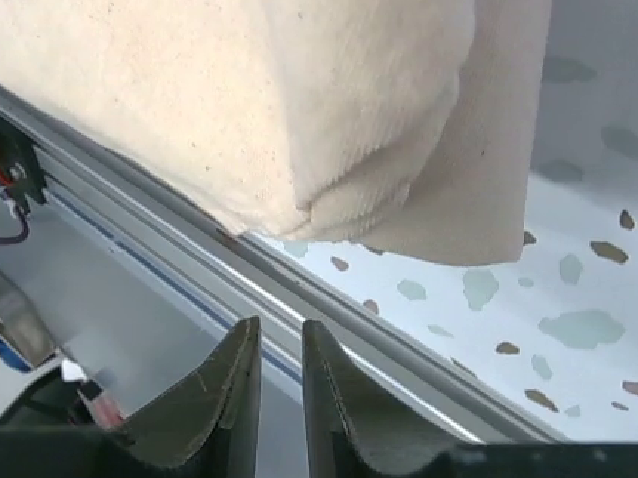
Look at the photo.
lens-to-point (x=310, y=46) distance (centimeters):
8
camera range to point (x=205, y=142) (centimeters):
15
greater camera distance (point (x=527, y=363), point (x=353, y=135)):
point (x=527, y=363)
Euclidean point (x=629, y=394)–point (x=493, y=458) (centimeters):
19
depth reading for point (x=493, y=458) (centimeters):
3
